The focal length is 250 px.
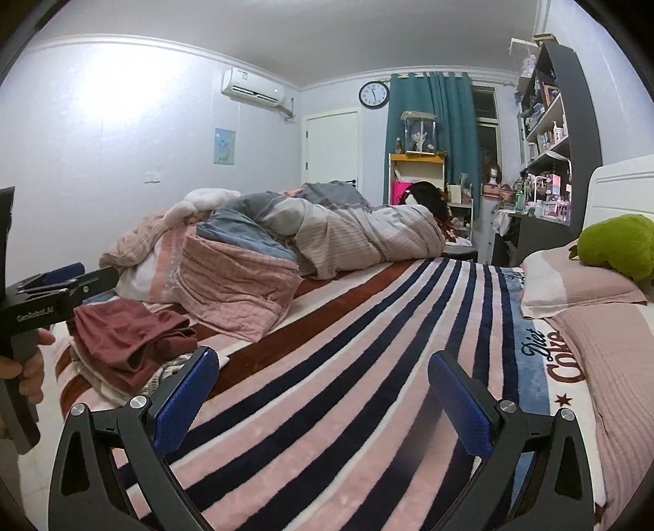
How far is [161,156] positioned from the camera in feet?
5.761

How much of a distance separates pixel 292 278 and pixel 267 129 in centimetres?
296.3

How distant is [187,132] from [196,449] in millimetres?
2621

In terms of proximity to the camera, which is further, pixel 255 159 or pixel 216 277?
pixel 255 159

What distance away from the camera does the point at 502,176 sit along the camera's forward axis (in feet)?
6.808

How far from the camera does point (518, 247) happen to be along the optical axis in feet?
3.415

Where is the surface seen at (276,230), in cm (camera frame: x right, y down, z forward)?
(-14.1, -15.0, 77.1)

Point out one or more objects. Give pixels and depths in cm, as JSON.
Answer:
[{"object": "pants", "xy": [123, 331], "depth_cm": 32.0}]

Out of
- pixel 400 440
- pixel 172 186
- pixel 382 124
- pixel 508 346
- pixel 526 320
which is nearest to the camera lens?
pixel 400 440

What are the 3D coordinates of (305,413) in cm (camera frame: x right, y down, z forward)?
(-2.1, 17.6, 29.4)

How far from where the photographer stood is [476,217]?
2.280m

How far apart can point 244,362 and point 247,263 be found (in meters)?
0.234

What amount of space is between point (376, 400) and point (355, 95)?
3517 mm

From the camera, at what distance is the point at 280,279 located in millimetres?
558

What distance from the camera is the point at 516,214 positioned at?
3.480 feet

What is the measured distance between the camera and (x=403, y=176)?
257.7 cm

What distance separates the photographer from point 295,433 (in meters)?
0.260

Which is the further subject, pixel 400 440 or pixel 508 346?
pixel 508 346
